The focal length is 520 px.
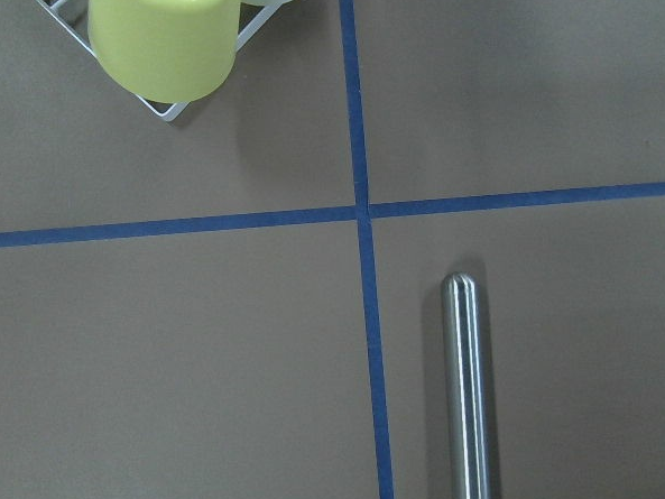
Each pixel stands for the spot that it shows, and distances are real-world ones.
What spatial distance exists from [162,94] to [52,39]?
152mm

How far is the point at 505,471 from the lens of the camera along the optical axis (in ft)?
1.175

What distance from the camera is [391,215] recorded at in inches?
14.27

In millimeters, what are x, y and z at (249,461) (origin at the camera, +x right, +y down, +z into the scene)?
(-57, 145, 355)

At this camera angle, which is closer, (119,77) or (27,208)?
(119,77)

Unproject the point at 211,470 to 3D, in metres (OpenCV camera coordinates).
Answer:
(-0.083, 0.151, 0.354)

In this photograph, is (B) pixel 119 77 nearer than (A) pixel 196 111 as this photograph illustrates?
Yes

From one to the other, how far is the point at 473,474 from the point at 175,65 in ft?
0.996

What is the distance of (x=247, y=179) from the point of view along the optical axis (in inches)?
14.21

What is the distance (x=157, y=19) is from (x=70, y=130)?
0.178m

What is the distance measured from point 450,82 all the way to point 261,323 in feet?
0.699

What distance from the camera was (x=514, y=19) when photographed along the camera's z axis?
1.208ft

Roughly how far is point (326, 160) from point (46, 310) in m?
0.216

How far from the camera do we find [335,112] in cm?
36.4

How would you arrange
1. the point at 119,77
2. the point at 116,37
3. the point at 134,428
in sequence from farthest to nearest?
the point at 134,428 → the point at 119,77 → the point at 116,37

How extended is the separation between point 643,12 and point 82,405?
18.84 inches

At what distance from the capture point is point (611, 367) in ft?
1.187

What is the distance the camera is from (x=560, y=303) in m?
0.363

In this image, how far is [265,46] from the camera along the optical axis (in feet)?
1.194

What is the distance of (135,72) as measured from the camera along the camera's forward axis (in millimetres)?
257

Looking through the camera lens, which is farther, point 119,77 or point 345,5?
point 345,5

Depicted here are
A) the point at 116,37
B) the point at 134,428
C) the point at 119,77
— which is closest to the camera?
the point at 116,37

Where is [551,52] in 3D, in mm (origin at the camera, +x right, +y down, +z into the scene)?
(154, -139, 368)
